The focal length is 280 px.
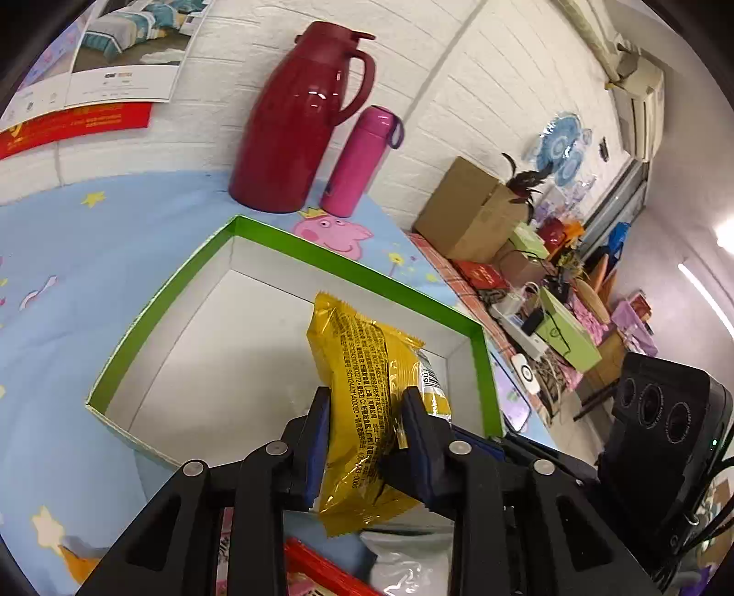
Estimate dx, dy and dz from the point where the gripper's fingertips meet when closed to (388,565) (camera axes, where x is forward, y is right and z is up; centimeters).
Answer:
(0.5, 1.4, -12.6)

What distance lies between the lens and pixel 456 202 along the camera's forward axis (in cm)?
66.4

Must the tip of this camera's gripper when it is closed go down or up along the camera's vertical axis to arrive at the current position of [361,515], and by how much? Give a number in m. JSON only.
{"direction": "down", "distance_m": 0.052}

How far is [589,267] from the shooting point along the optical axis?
211.4 centimetres

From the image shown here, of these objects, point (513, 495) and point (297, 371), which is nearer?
point (513, 495)

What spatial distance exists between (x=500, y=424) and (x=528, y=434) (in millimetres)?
165

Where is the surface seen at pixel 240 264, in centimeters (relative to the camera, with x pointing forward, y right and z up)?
(27.1, -13.4, 6.0)

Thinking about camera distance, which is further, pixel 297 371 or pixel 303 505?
pixel 297 371

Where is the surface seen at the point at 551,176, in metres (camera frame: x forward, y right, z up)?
(0.871, 0.754, 0.601)

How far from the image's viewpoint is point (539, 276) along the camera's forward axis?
87.8cm

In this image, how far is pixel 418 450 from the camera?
0.268 feet

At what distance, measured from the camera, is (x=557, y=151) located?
747 millimetres

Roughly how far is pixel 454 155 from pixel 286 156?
1.610 feet

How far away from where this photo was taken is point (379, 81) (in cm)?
38.7

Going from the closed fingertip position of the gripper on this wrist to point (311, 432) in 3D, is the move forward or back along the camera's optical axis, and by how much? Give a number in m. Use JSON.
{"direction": "back", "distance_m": 0.041}

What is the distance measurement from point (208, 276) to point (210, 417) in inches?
4.89

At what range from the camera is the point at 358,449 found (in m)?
0.104

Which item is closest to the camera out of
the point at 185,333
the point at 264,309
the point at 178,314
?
the point at 178,314

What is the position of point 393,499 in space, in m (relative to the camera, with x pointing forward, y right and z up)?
(0.111, 0.012, -0.081)

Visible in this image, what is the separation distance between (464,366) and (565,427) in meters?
1.980

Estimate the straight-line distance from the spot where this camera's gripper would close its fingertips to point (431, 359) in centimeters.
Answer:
20.8

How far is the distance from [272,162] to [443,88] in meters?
0.420

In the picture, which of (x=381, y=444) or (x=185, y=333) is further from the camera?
(x=185, y=333)

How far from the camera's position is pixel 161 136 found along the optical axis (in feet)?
0.932

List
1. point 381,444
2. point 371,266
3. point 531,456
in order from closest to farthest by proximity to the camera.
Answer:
1. point 381,444
2. point 531,456
3. point 371,266

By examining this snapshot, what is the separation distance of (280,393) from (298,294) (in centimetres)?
11.2

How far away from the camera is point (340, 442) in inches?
4.20
